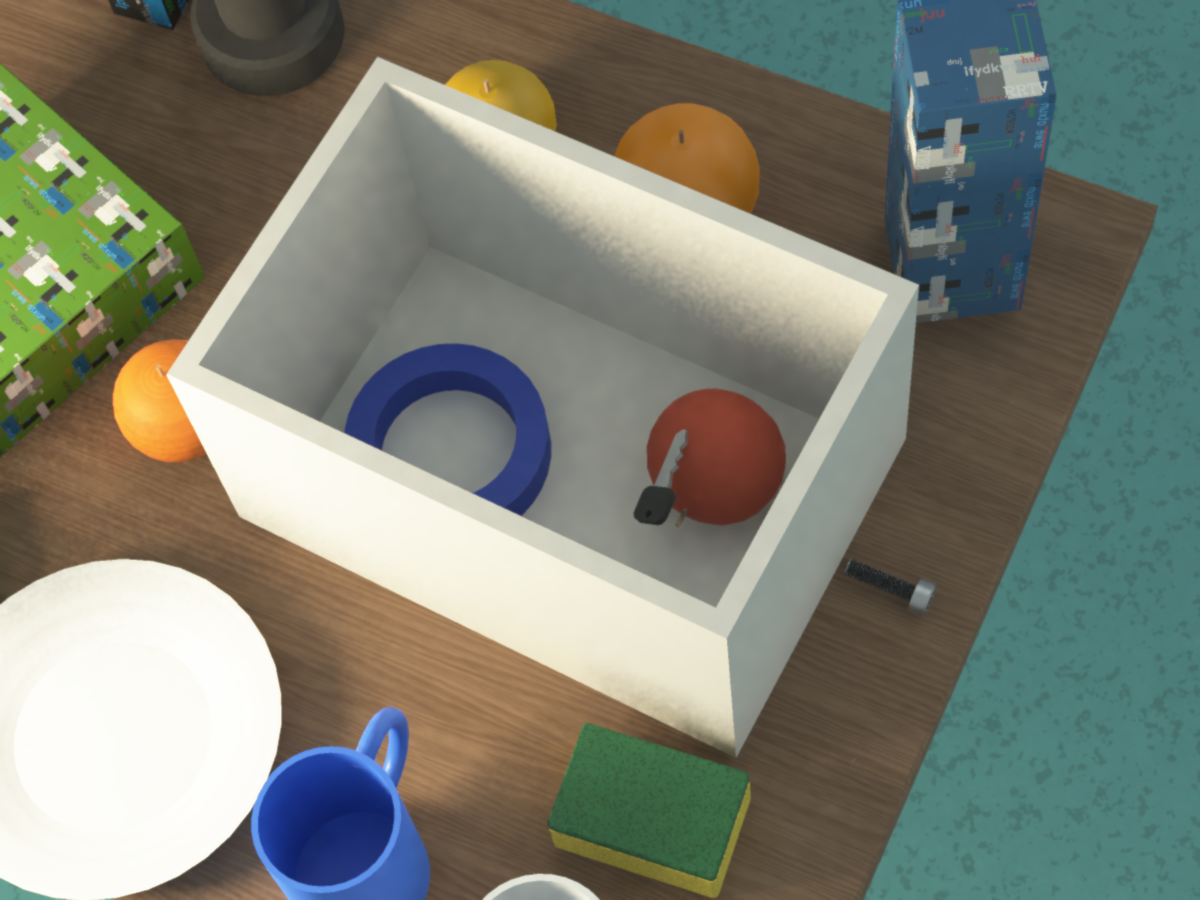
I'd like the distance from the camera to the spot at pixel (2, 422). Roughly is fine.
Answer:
1.3m
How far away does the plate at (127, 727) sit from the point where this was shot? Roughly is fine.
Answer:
1.3m
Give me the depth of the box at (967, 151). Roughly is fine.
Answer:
1.2m
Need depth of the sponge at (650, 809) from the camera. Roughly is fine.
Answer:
1.2m
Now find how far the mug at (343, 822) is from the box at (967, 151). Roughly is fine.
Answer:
0.5m
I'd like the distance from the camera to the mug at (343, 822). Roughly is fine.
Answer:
1.3m
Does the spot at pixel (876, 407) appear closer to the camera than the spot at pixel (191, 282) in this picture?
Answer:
yes
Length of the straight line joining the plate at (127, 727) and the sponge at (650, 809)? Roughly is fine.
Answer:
0.3m
